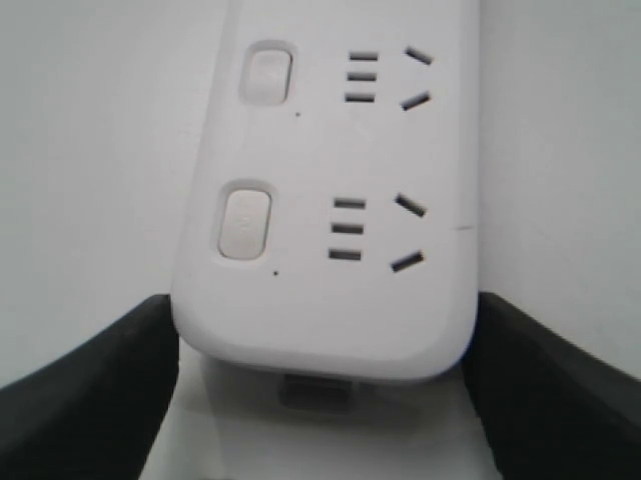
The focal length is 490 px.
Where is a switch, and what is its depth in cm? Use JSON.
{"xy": [243, 232], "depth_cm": 11.7}
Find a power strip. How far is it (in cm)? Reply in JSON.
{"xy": [326, 262], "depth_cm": 11.2}
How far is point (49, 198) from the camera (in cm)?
16.0
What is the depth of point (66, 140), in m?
0.167
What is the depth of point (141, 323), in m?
0.102
